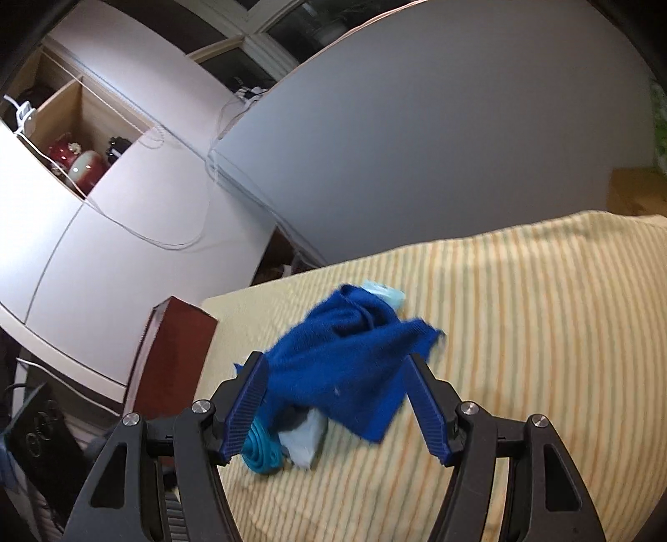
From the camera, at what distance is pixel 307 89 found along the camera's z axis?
37.7 centimetres

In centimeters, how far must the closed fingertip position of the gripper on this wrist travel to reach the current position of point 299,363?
5.0

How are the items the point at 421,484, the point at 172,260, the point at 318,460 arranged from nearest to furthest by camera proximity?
the point at 421,484 < the point at 318,460 < the point at 172,260

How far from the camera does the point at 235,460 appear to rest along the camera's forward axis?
229 millimetres

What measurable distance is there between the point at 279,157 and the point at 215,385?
19.81 inches

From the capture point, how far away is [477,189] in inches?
18.43

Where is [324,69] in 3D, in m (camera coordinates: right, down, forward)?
(-0.019, -0.390, 0.332)

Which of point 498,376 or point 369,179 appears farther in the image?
point 369,179

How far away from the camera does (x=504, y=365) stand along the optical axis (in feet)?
0.43

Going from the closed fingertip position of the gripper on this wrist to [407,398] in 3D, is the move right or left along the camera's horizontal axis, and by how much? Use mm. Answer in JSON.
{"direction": "right", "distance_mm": 48}

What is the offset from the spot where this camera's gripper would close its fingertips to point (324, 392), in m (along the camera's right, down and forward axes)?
(-0.008, 0.028, 0.025)

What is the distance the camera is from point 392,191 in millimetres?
556

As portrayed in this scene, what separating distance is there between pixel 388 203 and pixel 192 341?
0.51m

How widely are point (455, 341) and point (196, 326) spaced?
38.9 centimetres

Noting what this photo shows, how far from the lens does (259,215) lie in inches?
27.97

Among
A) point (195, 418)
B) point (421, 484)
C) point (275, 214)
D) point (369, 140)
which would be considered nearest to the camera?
point (195, 418)

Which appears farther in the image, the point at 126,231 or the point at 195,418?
the point at 126,231

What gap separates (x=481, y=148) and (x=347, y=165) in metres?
0.29

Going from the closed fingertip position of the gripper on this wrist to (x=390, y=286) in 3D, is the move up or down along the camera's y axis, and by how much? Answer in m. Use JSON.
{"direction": "up", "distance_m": 0.040}

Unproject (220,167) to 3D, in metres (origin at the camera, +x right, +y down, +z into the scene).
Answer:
(-0.312, -0.334, 0.598)

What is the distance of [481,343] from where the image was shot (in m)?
0.15

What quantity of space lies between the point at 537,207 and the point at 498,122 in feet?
0.75

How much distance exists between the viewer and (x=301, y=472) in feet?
0.58

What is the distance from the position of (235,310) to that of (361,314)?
28.5 cm

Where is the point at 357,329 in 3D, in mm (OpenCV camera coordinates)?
(15, 27, 171)

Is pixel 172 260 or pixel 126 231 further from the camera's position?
pixel 172 260

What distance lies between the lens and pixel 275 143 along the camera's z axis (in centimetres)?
51.1
